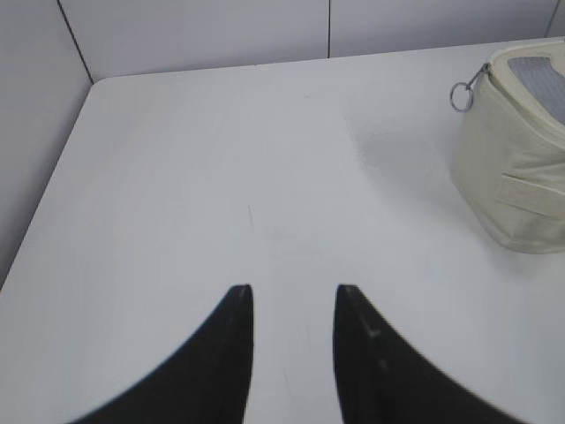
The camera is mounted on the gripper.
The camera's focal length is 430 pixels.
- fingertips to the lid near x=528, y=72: Right 22 cm, then up 4 cm, then forward 31 cm.
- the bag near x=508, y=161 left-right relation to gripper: Right.
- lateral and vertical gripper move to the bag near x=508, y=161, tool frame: Right 19 cm, then down 3 cm.
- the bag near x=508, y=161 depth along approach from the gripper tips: 26 cm.
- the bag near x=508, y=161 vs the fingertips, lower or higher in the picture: Higher.
